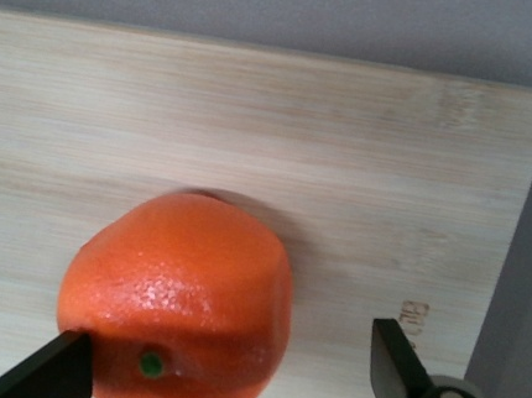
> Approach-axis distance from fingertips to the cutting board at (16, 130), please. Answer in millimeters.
18 millimeters
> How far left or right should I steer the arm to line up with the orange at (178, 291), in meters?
left 0.013 meters
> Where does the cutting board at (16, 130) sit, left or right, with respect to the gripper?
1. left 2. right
1.
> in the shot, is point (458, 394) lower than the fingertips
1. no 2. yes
2.
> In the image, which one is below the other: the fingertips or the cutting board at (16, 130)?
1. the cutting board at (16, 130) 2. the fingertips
2.
